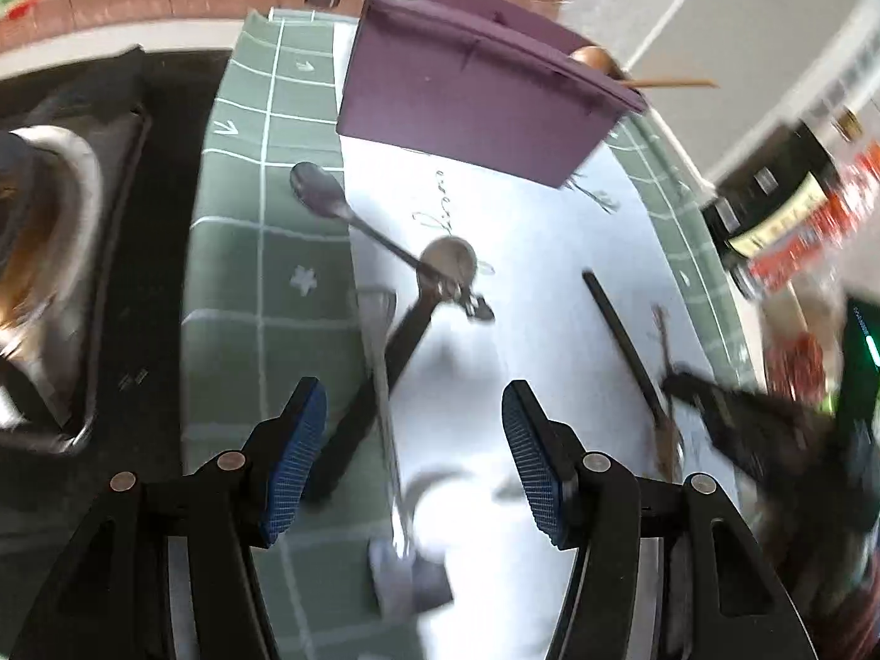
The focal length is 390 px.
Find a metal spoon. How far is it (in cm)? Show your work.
Location: (314, 185)
Endpoints: (291, 169), (474, 316)
Size in the image = sqrt((474 - 291)^2 + (316 - 169)^2) = 235 px
Actual size ≈ 13.1 cm
Depth = focal length * actual size / size in the image = 390 * 13.1 / 235 = 21.7 cm
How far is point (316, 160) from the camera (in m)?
0.221
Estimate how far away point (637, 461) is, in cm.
19.7
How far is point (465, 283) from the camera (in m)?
0.217
